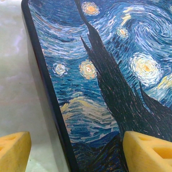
Straight-line range from the fingertips to the box located at <111, 71>: 5.1 cm.
